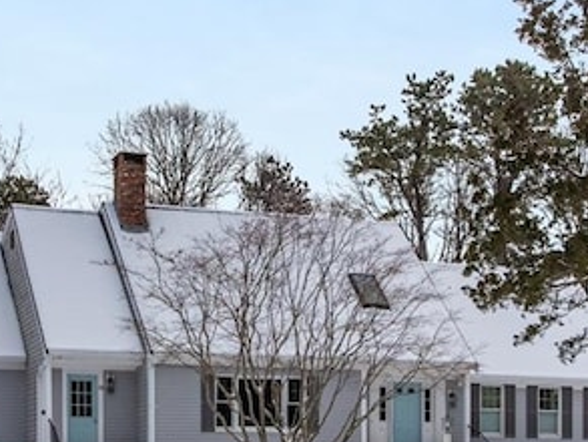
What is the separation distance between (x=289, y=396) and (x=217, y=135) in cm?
1714

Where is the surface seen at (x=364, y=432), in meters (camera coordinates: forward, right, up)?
(28.15, 1.44, -4.34)

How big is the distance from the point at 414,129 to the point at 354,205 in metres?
3.05

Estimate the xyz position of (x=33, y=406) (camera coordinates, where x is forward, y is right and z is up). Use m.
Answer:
(27.21, -5.22, -3.71)

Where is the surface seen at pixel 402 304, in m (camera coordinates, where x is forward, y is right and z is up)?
(29.14, 2.29, -1.76)

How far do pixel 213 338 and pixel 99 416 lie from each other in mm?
2779

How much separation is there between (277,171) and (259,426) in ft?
66.4

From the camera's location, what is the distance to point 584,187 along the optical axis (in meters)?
18.1

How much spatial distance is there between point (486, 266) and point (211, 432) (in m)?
8.96

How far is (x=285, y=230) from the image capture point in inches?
1006

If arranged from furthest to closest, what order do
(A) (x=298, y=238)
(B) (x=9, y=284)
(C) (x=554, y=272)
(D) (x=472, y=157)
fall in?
(D) (x=472, y=157) → (B) (x=9, y=284) → (A) (x=298, y=238) → (C) (x=554, y=272)

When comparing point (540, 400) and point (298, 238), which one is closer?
point (298, 238)

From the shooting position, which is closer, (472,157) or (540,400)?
(540,400)

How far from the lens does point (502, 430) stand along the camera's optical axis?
29.9m

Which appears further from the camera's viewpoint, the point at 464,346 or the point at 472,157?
the point at 472,157

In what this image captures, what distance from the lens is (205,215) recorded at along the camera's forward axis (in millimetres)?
30712

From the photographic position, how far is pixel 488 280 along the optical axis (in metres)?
19.7

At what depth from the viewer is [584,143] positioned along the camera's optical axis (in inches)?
744

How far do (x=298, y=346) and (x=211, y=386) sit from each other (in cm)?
398

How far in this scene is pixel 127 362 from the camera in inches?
1046

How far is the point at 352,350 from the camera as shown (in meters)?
24.5

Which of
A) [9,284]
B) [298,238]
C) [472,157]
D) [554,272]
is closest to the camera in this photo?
[554,272]

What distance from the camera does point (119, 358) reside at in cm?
2641
